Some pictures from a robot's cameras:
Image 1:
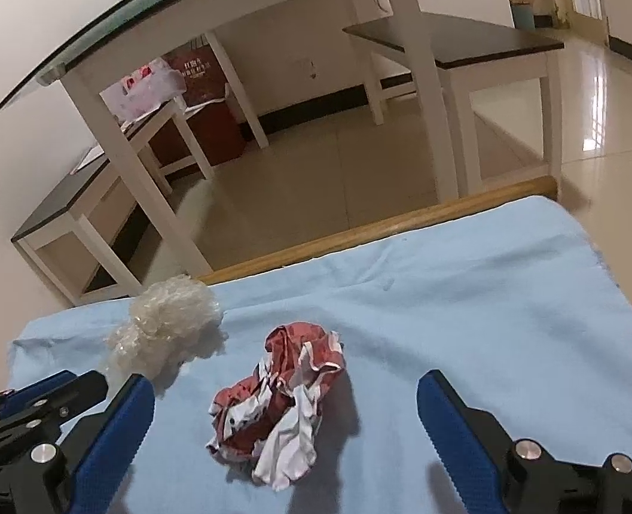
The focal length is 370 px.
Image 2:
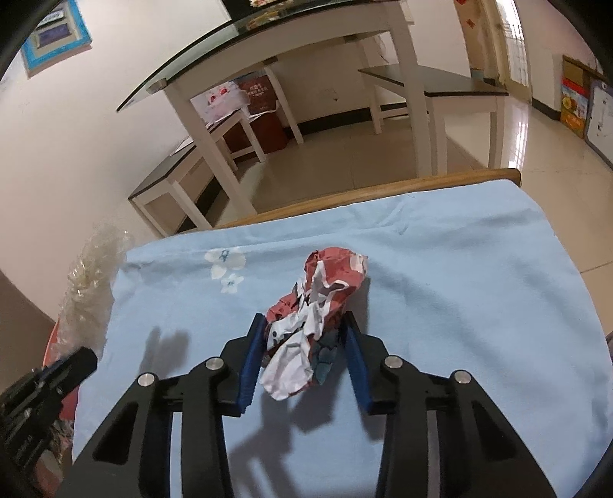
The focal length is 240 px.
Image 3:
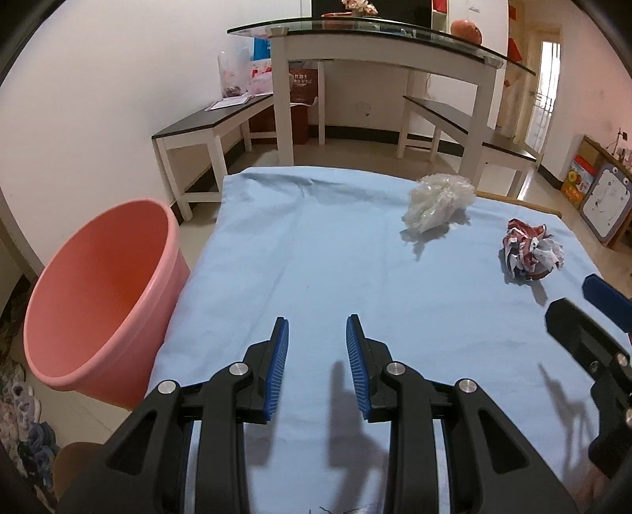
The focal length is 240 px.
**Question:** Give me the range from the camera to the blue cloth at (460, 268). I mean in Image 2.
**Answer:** 12.3 centimetres.

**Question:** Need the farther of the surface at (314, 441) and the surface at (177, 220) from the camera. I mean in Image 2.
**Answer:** The surface at (177, 220).

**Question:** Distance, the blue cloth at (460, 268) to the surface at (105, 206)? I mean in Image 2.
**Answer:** 115.3 centimetres.

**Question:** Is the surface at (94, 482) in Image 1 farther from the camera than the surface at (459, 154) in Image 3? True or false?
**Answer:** False.

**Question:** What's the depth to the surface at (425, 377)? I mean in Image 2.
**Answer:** 7.2 centimetres.

